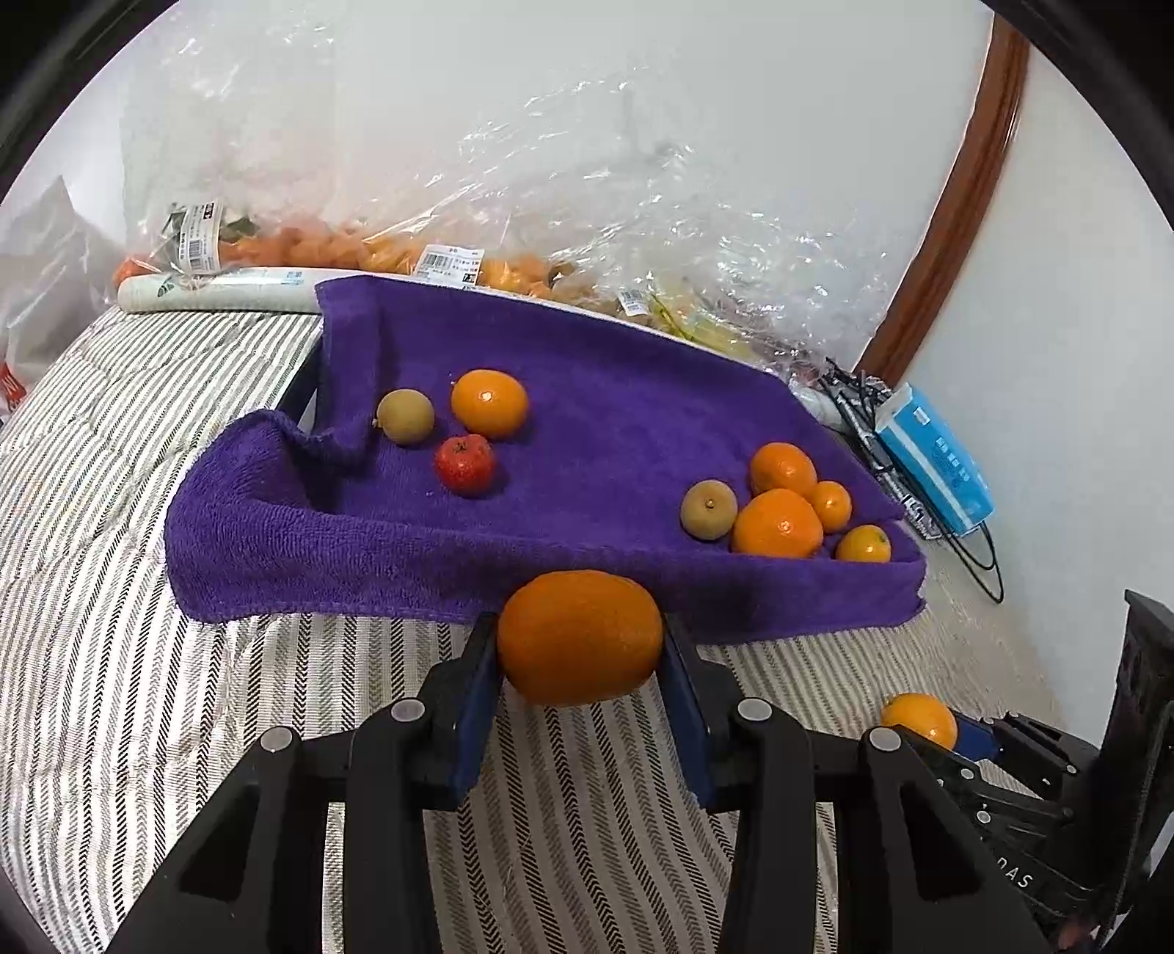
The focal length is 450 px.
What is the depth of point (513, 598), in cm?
10.8
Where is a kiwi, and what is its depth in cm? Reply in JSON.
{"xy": [709, 508], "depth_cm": 19.7}
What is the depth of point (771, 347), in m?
0.35
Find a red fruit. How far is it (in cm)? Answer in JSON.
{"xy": [464, 464], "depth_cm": 16.9}
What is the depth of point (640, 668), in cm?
10.2
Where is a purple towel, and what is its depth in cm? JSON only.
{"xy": [588, 412], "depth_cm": 25.9}
